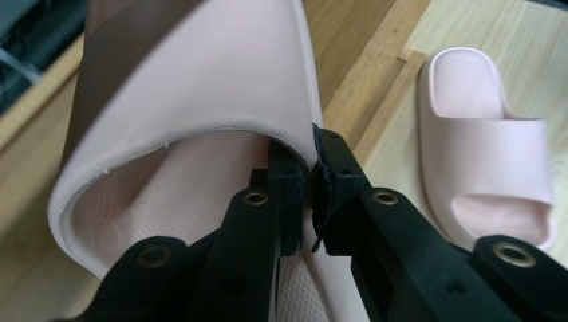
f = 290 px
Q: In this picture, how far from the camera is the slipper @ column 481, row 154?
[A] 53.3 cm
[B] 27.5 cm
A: B
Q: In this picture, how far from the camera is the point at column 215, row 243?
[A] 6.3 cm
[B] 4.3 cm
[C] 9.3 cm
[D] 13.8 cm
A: A
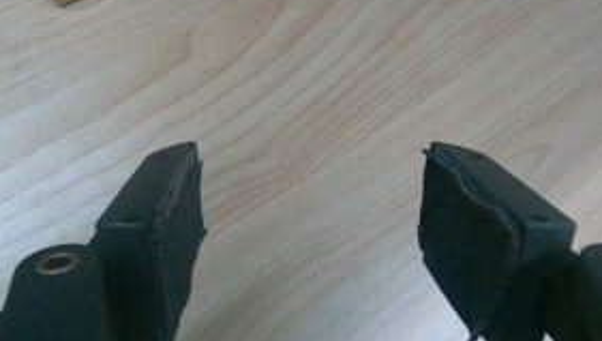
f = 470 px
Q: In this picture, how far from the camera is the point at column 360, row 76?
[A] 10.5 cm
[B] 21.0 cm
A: B
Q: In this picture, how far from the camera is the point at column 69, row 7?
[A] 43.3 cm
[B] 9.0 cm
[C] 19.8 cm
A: C
